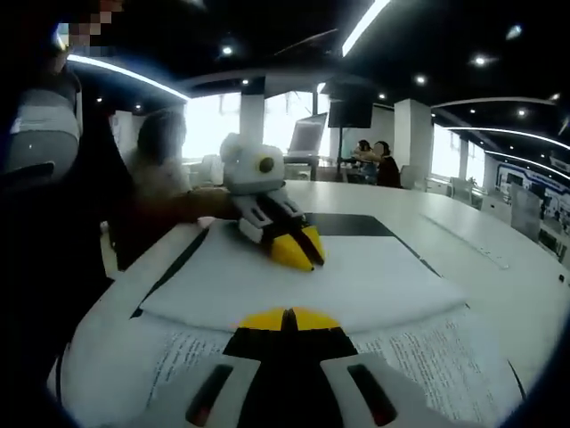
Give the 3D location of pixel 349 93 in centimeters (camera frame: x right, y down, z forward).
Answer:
(147.5, -306.6, 358.0)

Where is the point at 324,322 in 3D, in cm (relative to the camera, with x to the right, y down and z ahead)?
(1.9, 5.2, 8.5)

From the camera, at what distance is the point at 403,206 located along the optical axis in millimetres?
489

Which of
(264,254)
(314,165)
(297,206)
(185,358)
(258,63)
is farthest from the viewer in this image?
(258,63)

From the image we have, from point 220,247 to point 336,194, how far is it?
43.7 cm

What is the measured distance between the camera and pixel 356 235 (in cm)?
28.4

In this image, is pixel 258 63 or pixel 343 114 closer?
pixel 343 114

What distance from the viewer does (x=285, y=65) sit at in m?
0.846

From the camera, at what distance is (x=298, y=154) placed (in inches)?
40.33

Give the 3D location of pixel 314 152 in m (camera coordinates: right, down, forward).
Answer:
(0.133, -0.338, 0.890)

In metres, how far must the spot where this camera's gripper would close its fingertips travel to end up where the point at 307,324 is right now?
0.043

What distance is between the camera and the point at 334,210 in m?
0.408

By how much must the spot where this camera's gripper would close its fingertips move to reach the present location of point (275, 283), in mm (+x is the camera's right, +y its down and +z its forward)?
(-23, 5, 43)

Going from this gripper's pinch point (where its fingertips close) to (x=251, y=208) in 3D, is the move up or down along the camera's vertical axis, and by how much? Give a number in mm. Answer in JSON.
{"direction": "up", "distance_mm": 71}

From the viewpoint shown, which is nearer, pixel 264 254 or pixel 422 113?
pixel 264 254

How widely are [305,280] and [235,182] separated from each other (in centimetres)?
14.0

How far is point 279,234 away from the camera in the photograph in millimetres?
207

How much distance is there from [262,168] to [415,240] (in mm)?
274

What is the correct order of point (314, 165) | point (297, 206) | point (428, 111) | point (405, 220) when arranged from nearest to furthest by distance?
point (297, 206), point (405, 220), point (314, 165), point (428, 111)

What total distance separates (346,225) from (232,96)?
4833 mm

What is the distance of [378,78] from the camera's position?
8.770 feet

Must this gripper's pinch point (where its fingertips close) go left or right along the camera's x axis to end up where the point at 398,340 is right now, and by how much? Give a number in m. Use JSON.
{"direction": "right", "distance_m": 0.070}

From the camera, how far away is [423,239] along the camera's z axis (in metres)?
0.271

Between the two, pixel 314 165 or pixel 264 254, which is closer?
pixel 264 254

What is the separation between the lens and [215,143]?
4127 millimetres

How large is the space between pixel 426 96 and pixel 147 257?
16.487ft

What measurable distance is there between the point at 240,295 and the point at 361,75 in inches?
167.95
